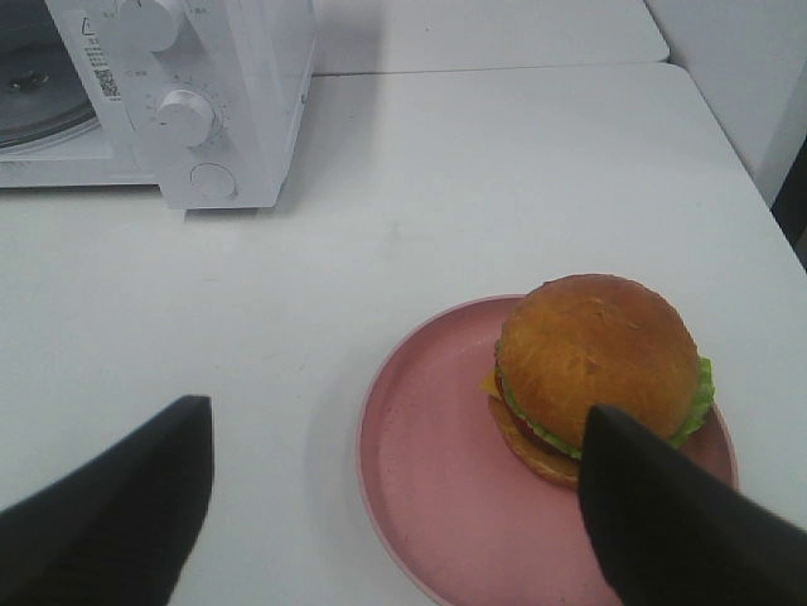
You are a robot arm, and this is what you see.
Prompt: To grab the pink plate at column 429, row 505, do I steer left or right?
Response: Right.

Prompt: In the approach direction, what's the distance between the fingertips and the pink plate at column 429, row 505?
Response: Roughly 0.178 m.

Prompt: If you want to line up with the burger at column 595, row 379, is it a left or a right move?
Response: Right.

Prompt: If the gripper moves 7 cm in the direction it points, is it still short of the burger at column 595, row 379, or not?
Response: Yes.

